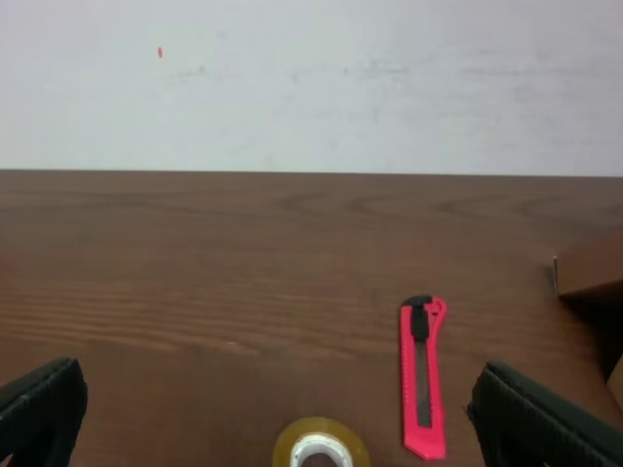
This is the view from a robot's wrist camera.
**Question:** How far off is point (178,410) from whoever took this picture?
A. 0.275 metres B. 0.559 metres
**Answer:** A. 0.275 metres

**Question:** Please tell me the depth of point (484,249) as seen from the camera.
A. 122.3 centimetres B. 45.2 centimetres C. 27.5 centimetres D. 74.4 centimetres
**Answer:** B. 45.2 centimetres

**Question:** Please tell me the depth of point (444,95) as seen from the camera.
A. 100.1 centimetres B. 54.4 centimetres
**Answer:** B. 54.4 centimetres

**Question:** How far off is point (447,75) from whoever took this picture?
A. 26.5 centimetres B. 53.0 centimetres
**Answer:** B. 53.0 centimetres

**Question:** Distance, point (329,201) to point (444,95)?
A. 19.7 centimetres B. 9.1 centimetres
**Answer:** A. 19.7 centimetres

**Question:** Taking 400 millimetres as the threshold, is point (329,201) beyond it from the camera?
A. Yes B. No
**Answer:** A. Yes

